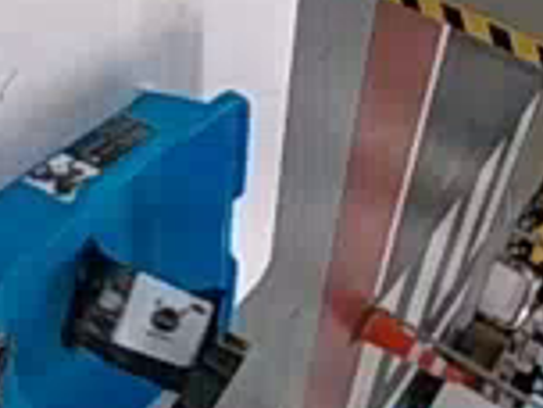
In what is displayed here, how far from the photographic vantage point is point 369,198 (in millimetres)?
4093

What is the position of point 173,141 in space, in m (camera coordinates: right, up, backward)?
(-0.066, 0.043, -0.521)

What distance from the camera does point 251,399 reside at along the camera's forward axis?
13.167 feet

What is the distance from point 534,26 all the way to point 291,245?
4.710ft

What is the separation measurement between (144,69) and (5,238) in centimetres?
17.4

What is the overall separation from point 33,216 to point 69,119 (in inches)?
3.35

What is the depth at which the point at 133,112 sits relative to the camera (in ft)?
1.833

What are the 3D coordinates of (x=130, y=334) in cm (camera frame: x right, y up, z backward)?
(-10.5, -9.6, -59.8)

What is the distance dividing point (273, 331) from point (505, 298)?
6.302 m

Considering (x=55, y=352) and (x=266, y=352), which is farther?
(x=266, y=352)

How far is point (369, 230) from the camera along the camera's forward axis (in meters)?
4.387

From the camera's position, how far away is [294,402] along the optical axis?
472.9 cm

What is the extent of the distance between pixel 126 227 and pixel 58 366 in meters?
0.124

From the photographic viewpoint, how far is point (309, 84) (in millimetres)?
2760

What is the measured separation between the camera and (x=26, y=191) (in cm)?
49.4

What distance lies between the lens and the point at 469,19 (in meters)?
2.690

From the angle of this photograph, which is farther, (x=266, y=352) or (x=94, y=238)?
(x=266, y=352)

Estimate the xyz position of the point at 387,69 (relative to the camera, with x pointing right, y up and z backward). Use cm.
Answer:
(51.1, 59.3, -335.3)

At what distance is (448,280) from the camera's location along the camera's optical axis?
7.231 meters

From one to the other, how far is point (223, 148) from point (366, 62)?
2592 mm
